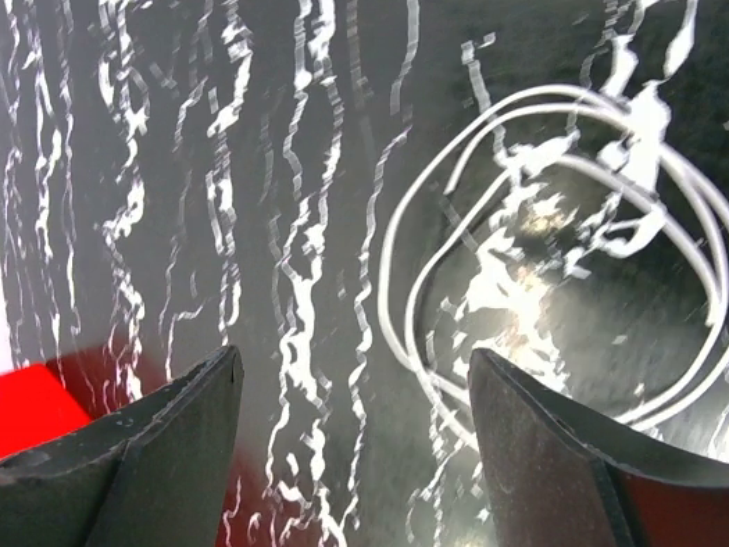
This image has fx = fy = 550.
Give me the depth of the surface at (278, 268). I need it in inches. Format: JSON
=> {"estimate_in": 10.8}
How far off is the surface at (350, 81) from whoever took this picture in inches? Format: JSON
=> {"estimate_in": 8.9}
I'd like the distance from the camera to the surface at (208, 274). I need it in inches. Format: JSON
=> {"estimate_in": 12.3}
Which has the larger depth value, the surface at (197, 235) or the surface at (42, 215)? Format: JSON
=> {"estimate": "surface at (42, 215)"}
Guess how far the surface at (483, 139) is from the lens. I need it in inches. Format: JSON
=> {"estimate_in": 7.7}
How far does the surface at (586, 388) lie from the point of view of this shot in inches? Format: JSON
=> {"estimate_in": 7.5}
